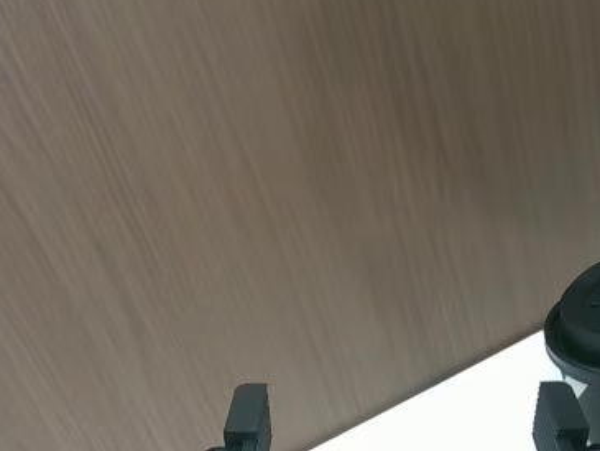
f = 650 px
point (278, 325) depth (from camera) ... 39.7 cm
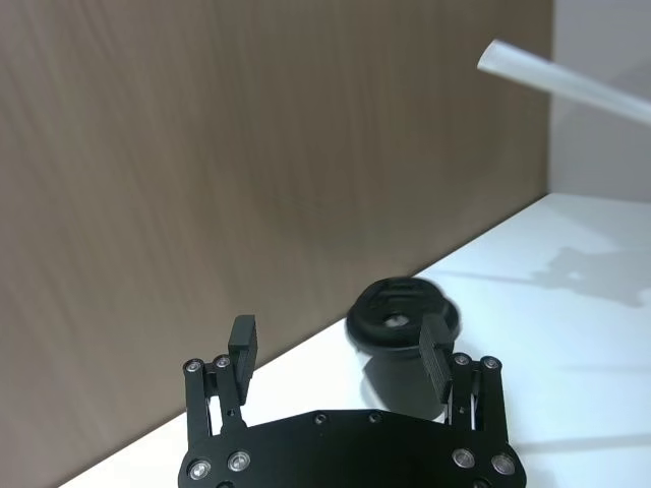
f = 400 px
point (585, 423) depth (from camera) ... 30.6 cm
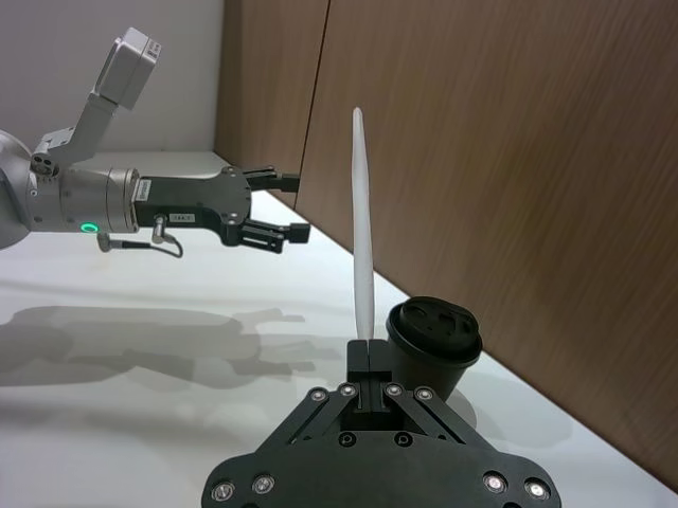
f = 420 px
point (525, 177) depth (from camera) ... 45.5 cm
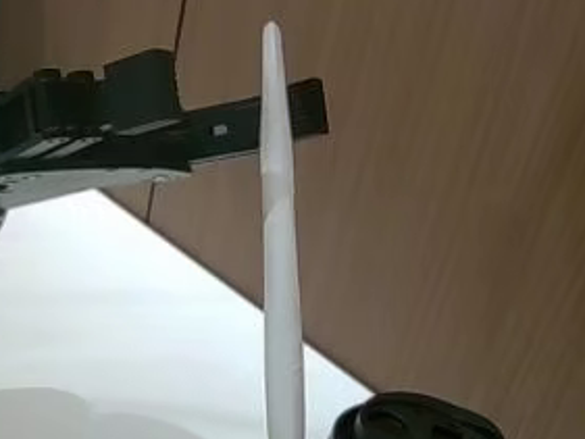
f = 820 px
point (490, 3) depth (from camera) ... 51.7 cm
